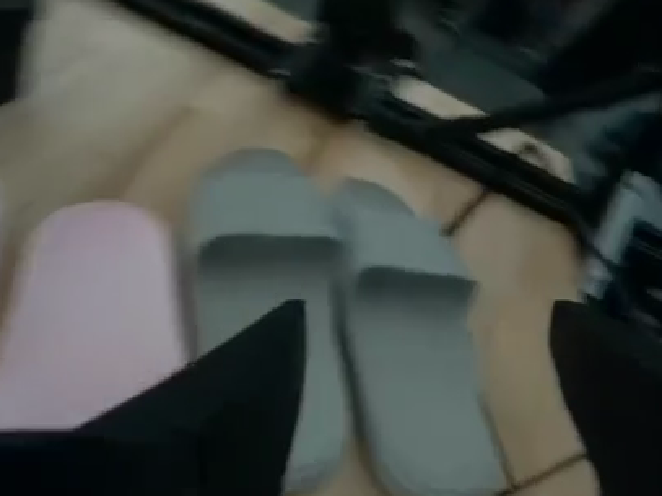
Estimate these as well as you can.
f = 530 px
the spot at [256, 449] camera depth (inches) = 3.1
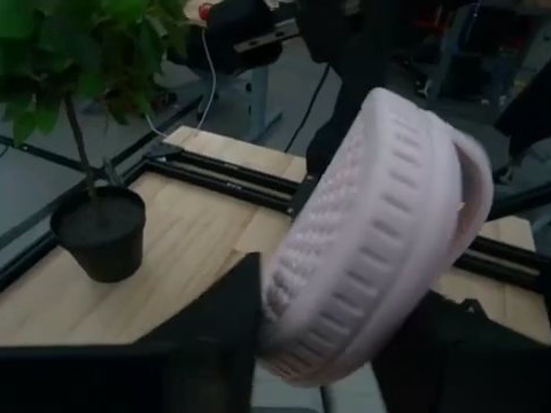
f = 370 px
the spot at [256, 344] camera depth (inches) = 3.3
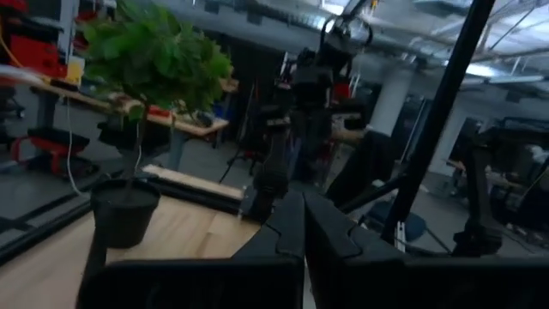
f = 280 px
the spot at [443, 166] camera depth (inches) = 200.1
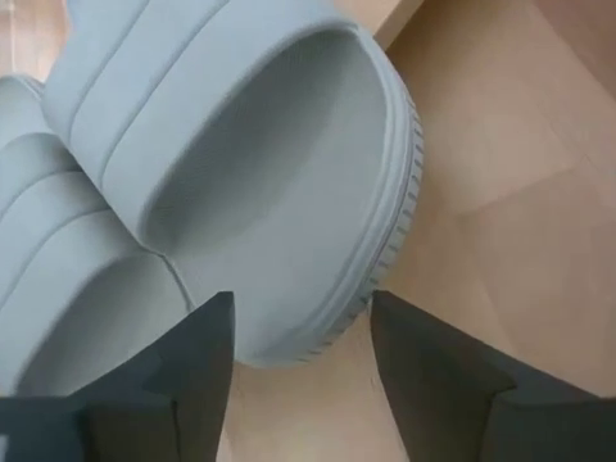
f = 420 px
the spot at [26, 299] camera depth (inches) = 5.8
